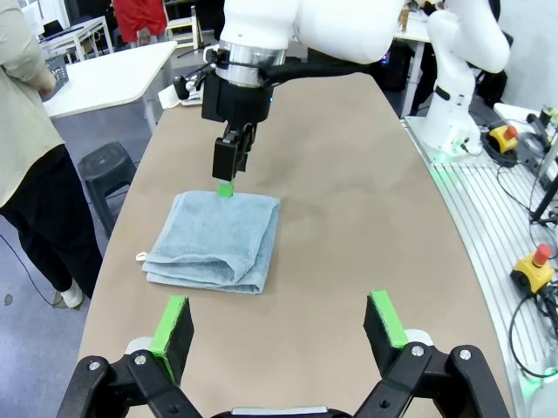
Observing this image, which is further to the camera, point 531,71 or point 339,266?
point 531,71

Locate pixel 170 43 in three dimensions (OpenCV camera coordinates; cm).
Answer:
(-48.6, -77.8, 124.5)

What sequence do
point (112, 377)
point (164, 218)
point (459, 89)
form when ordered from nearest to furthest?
point (112, 377)
point (164, 218)
point (459, 89)

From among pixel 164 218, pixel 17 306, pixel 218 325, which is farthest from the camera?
pixel 17 306

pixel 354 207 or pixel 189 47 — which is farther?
pixel 189 47

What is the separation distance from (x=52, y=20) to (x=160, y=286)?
4429mm

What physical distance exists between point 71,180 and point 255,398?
779 millimetres

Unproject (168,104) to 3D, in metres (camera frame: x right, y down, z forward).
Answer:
(-0.151, -0.153, 0.408)

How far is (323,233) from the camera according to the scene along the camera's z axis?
1.622 feet

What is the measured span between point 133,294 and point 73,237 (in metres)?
0.597

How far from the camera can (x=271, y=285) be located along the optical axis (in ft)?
1.439

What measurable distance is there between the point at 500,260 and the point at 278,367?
1.884 ft

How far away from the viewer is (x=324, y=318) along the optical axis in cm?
40.1

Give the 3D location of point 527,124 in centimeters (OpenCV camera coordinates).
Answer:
(97.2, -34.9, 92.4)

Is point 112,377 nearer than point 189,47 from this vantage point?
Yes

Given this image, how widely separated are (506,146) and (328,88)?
61.0 centimetres

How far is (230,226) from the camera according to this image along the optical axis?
50.5 cm

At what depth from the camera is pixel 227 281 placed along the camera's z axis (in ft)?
1.427

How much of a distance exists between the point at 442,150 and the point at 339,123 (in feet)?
1.184

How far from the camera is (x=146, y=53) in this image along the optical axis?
1182 millimetres

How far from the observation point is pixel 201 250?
1.570ft

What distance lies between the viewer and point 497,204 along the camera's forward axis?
71.8cm

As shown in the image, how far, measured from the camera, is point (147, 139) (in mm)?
2283
